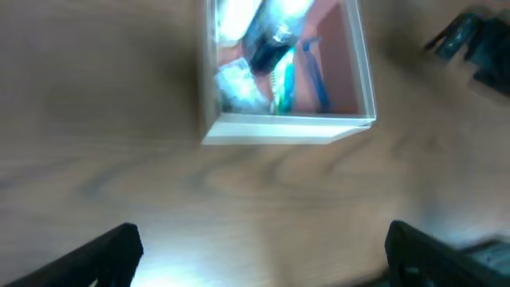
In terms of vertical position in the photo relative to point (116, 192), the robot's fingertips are further down.
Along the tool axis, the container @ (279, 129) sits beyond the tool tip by 20 cm.
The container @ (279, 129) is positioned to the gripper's right.
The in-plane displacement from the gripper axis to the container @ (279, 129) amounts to 3 cm to the right and 4 cm down.
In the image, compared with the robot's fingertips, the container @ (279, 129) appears higher.
